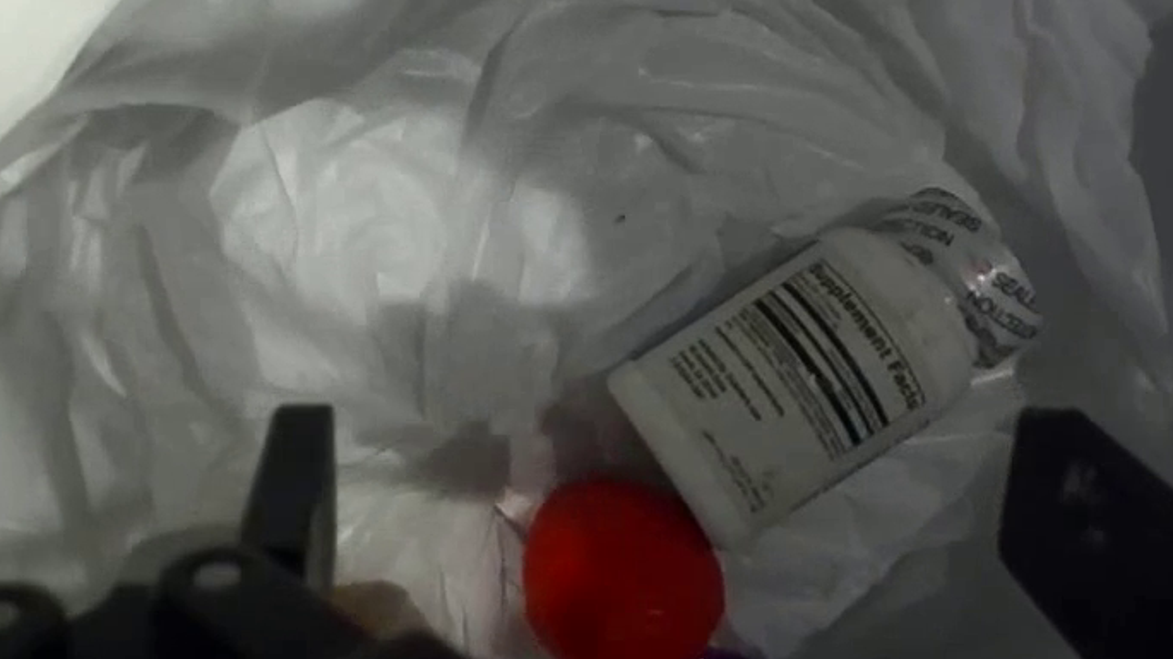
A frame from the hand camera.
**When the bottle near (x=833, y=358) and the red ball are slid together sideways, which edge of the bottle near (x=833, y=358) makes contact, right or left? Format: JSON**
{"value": "left"}

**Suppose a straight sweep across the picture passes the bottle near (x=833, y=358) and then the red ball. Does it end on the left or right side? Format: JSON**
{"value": "left"}

